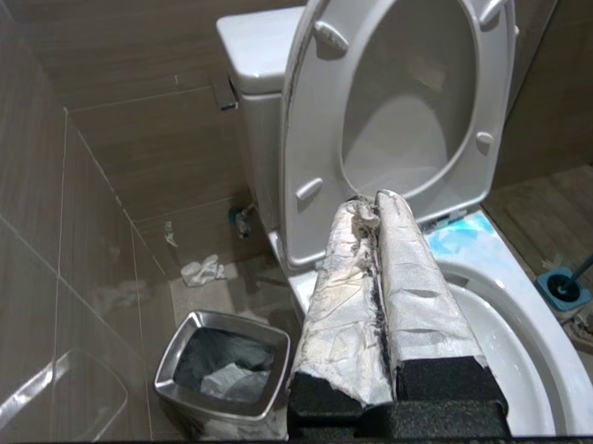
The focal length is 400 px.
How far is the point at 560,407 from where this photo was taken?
499mm

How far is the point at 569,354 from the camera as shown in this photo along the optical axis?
0.530 m

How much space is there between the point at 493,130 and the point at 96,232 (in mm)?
693

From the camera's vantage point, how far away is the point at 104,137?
0.848 m

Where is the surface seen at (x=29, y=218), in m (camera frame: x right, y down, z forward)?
(-0.328, -0.004, 0.529)

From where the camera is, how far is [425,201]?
66.3 centimetres

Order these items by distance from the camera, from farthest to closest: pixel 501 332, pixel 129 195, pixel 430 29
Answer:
1. pixel 129 195
2. pixel 501 332
3. pixel 430 29

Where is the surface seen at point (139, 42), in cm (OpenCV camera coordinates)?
(-26.2, -30.5, 71.0)

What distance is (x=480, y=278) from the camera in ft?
2.065

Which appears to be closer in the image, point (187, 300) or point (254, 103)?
point (254, 103)

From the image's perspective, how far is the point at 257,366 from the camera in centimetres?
91.2

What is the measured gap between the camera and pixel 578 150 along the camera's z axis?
1211 millimetres

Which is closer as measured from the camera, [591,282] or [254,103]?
[254,103]

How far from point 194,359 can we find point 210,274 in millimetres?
435

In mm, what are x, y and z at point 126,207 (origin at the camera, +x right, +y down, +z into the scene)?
(-398, -34, 991)

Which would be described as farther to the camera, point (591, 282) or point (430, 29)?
point (591, 282)

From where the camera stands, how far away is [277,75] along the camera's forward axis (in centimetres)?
48.1

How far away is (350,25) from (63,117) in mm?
568

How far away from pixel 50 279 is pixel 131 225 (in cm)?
49.1

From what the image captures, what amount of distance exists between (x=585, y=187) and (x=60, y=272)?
4.845 feet

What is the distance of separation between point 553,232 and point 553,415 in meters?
0.824

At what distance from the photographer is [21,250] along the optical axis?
491mm

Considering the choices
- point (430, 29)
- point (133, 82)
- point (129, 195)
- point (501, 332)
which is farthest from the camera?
point (129, 195)
